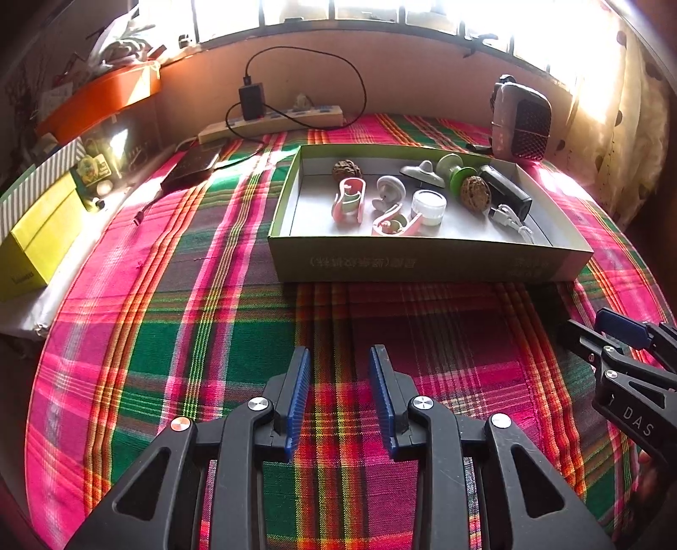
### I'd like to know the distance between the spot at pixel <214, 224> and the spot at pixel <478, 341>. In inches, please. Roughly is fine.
9

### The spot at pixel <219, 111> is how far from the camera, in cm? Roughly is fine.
42

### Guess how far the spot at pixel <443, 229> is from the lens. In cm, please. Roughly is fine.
19

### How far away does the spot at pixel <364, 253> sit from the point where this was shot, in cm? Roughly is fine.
14

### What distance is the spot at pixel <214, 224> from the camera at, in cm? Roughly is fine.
21

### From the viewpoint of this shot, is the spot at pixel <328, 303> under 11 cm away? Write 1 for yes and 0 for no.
0

